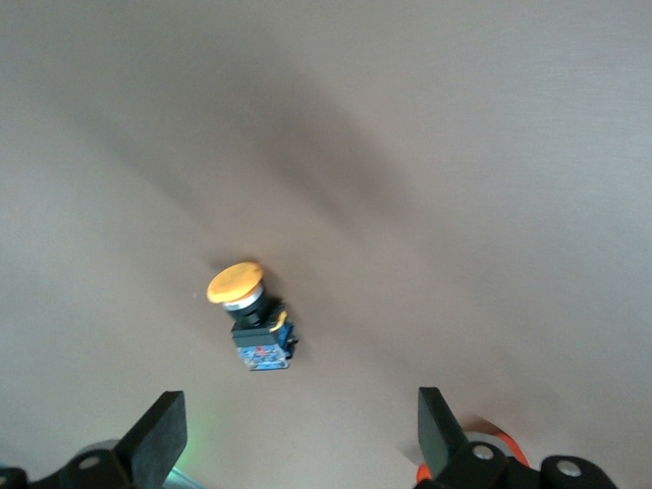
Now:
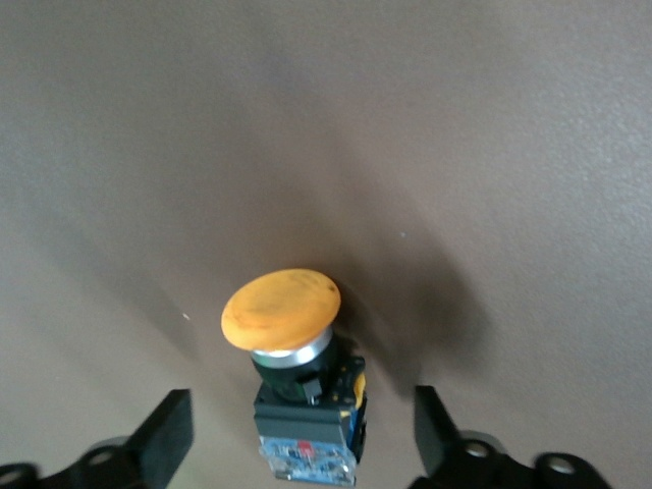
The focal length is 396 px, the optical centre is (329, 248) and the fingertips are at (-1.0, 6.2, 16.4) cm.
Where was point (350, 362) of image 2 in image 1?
[277, 305]
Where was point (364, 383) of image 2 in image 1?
[285, 315]
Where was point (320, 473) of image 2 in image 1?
[270, 363]
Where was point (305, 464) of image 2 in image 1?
[262, 359]
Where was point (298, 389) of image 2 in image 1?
[246, 319]
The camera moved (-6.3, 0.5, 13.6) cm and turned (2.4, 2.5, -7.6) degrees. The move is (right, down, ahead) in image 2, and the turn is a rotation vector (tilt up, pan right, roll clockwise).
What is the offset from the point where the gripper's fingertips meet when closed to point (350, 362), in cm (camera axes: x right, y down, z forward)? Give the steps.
Match in image 1: (277, 305)
Lens distortion: small
Corrected for the turn = (277, 305) rotated by (-2.4, -2.5, 7.6) degrees = (251, 314)
Disparity in x = 251 - 350 = -99 px
Pixels from centre = 251 - 329 = -78 px
Depth = (focal length · move right - pixels from centre · move ahead) / disparity = (396 · (-6.3) - (-78) · 13.6) / (-99) = (-2494.8 - (-1060.8)) / (-99) = -1434 / (-99) = 14.5 cm
Right of the camera = (x - centre x) · depth / focal length = (350 - 329) · 14.5 / 396 = 0.8 cm
Down from the camera = (y - centre y) · depth / focal length = (362 - 248) · 14.5 / 396 = 4.2 cm
From the fingertips = (right, down, depth) - fingertips = (0.8, 4.2, 14.5) - (-1.0, 6.2, 16.4) = (1.8, -2.0, -1.9) cm
Would closing now pinch that exact spot? no
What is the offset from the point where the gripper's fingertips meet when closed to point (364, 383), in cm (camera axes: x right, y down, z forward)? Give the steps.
Match in image 1: (285, 315)
Lens distortion: small
Corrected for the turn = (285, 315) rotated by (-2.4, -2.5, 7.6) degrees = (257, 325)
Disparity in x = 257 - 364 = -107 px
Pixels from centre = 257 - 329 = -72 px
Depth = (focal length · move right - pixels from centre · move ahead) / disparity = (396 · (-6.3) - (-72) · 13.6) / (-107) = (-2494.8 - (-979.2)) / (-107) = -1515.6 / (-107) = 14.2 cm
Right of the camera = (x - centre x) · depth / focal length = (364 - 329) · 14.2 / 396 = 1.3 cm
Down from the camera = (y - centre y) · depth / focal length = (383 - 248) · 14.2 / 396 = 4.8 cm
From the fingertips = (right, down, depth) - fingertips = (1.3, 4.8, 14.2) - (-1.0, 6.2, 16.4) = (2.3, -1.4, -2.2) cm
Would closing now pinch that exact spot? maybe
